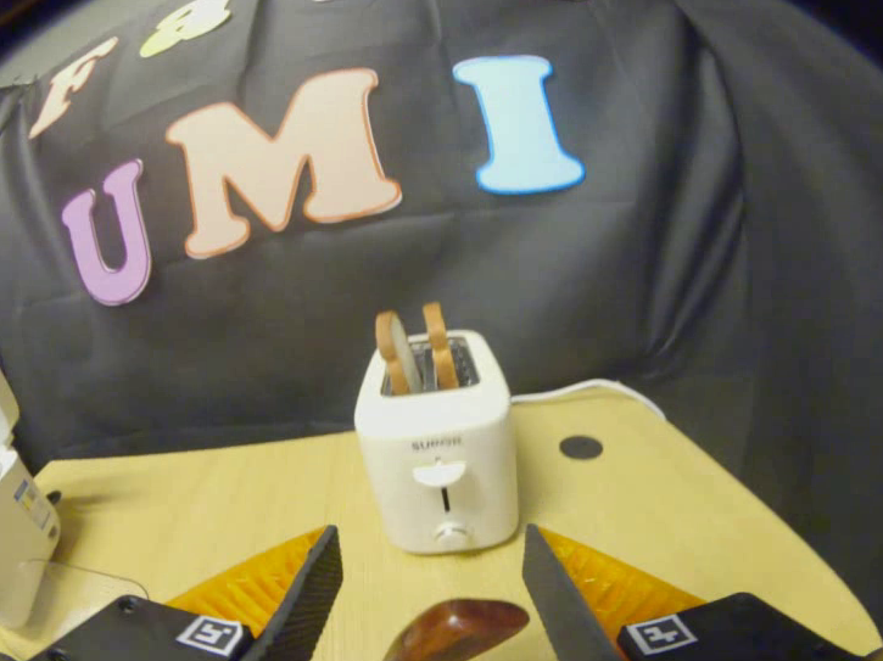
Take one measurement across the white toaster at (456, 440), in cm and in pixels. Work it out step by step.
Actual span ≈ 12.2 cm
Opposite edges: (362, 450), (513, 434)
Span in pixels = sqrt((513 - 362)^2 + (450 - 434)^2) = 152 px
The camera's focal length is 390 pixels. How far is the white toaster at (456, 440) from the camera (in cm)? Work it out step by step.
Distance from the camera = focal length * actual span / span in pixels = 390 * 12.2 / 152 = 31.3 cm
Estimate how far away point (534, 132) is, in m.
0.521
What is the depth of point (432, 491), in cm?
31.5
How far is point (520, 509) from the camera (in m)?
0.402
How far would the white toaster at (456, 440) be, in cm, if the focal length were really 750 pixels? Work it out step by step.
Distance from the camera = focal length * actual span / span in pixels = 750 * 12.2 / 152 = 60.2 cm
